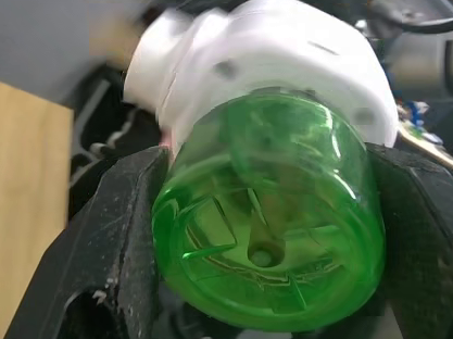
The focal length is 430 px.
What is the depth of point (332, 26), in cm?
11.2
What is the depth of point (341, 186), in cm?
7.3
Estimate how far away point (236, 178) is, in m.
0.076
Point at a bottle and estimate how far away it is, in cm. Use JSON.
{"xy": [269, 208], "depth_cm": 7.7}
